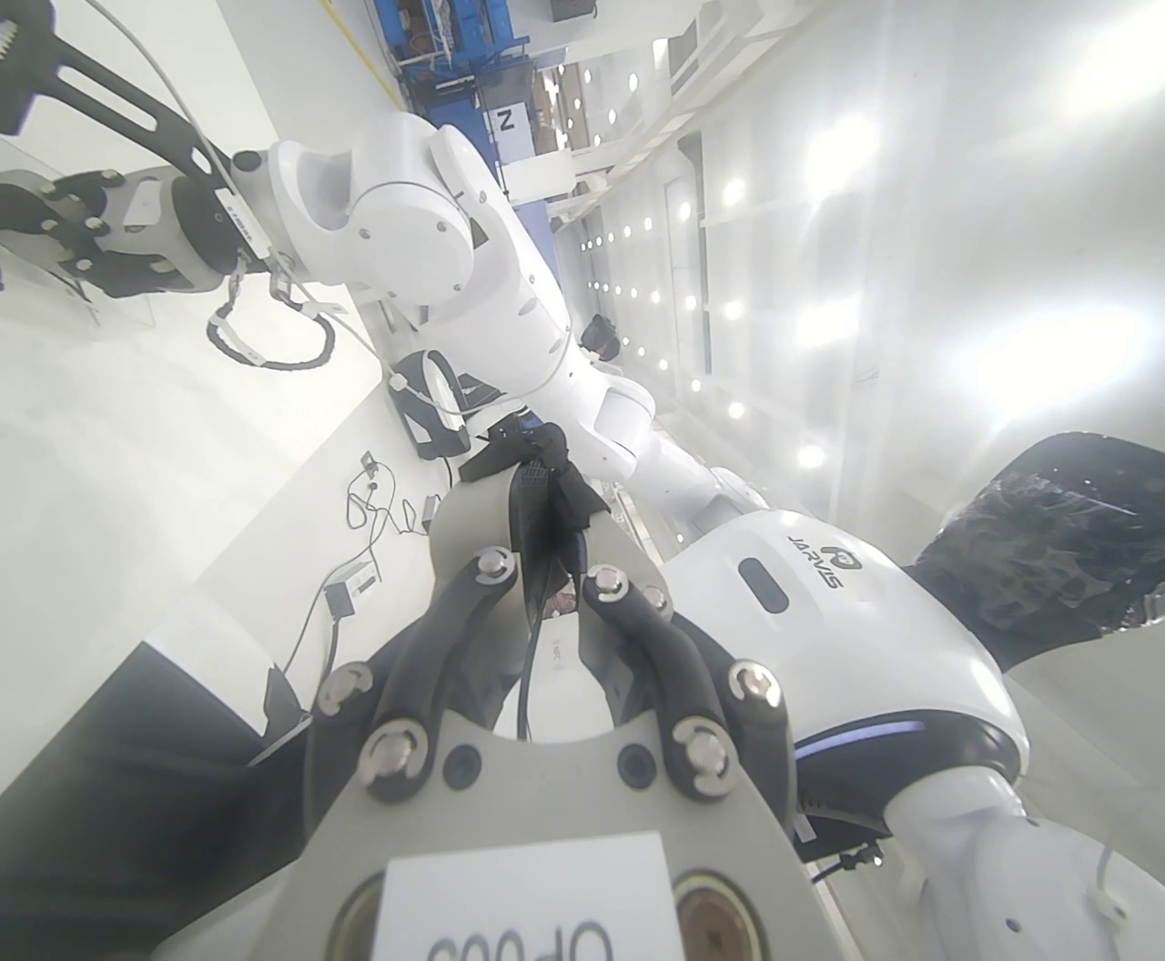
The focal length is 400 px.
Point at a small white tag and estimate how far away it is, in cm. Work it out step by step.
Location: (596, 899)
Edge pixels: (382, 896), (672, 896)
Size in the image = 672 - 382 = 290 px
Actual size ≈ 3.5 cm
Depth = focal length · actual size / size in the image = 400 · 3.5 / 290 = 4.8 cm
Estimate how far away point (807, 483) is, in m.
4.495
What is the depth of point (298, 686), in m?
1.278
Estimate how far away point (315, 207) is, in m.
0.252
